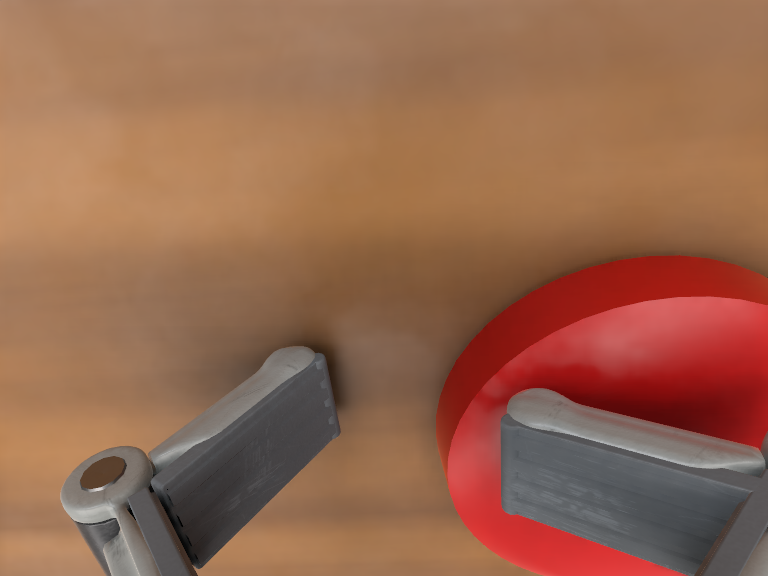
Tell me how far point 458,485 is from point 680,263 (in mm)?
70

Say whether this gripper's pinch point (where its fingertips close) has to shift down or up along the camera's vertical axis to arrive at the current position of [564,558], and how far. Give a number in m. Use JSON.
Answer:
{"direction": "down", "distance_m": 0.048}

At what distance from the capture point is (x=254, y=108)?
10.0 cm

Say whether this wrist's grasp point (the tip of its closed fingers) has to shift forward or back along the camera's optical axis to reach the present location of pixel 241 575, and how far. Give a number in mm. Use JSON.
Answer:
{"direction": "forward", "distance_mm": 38}

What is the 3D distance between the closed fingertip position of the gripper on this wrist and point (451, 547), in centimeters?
6.9

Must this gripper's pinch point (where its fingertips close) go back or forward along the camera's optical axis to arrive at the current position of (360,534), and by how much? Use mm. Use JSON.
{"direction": "forward", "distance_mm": 26}

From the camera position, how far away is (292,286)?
0.119 metres

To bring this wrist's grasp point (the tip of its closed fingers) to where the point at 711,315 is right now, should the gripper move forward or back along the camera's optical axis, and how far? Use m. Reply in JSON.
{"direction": "back", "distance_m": 0.036}

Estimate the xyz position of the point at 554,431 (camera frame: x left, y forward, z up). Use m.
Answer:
(-0.030, 0.092, -0.025)

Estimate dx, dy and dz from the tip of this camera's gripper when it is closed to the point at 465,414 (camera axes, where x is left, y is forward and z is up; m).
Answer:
(-0.008, -0.020, -0.010)

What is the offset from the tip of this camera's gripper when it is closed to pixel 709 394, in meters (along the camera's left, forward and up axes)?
(-0.054, -0.033, -0.003)

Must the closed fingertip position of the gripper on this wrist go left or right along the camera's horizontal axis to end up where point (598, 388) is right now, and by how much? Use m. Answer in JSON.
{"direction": "right", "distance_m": 0.032}

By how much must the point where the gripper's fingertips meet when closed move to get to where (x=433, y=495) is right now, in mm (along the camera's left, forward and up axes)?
(-5, 16, -42)

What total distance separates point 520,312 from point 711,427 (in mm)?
44

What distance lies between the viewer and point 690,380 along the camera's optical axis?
0.330 feet

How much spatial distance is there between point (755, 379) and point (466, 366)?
0.184 ft

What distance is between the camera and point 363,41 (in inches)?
3.68

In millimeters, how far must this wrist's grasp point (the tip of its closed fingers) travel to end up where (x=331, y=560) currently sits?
81

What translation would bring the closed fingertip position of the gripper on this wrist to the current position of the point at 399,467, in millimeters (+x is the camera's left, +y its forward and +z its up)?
(5, 11, -32)

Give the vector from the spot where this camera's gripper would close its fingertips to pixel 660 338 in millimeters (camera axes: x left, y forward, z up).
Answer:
(-43, -35, 9)
